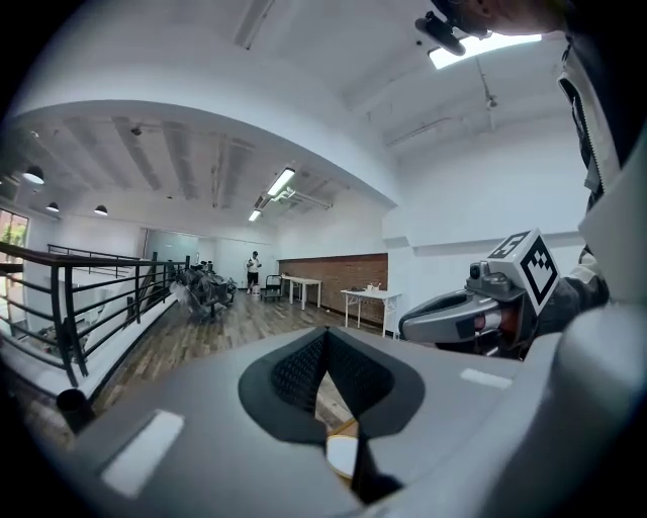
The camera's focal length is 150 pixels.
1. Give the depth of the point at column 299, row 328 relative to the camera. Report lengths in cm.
259.8 centimetres
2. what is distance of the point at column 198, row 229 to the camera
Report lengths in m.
4.623 metres
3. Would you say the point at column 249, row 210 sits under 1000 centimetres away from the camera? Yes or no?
Yes
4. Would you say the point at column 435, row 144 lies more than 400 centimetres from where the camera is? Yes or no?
No
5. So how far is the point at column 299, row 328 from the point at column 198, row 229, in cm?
520.3 centimetres
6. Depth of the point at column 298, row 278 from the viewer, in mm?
4676 millimetres
